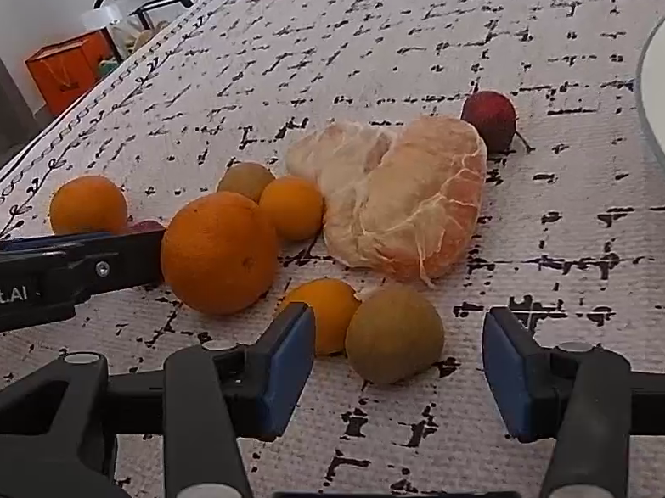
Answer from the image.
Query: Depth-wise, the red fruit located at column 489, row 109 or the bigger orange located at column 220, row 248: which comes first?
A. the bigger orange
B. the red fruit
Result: A.
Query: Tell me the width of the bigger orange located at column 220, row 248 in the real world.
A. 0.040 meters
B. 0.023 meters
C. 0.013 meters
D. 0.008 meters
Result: A.
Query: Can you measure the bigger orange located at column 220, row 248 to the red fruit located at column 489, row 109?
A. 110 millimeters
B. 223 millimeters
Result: A.
